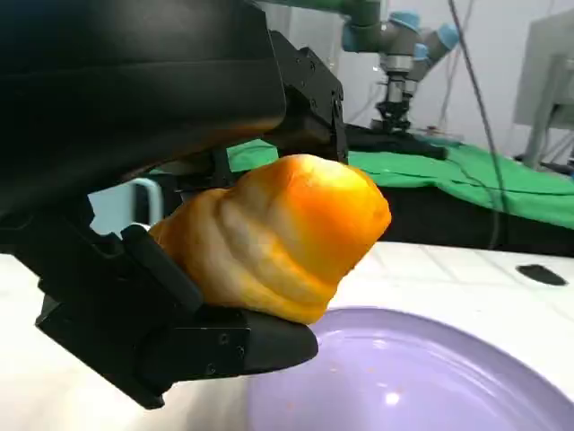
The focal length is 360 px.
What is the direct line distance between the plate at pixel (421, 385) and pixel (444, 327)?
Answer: My estimate is 5.6 cm.
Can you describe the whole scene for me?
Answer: A black gripper holds an orange and yellow croissant-shaped object close to the camera, with a purple plate on a white surface below. Behind it are green and black fabric and a robot arm with light blue caps. The background is pale and slightly blurry.
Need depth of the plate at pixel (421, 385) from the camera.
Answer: Maybe 24.3 cm.
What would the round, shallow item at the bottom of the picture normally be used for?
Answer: It is normally used for holding or serving food.
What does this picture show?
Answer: A black robot gripper is holding a croissant-like object near a purple plate on a white surface.
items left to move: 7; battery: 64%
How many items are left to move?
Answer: 7 items
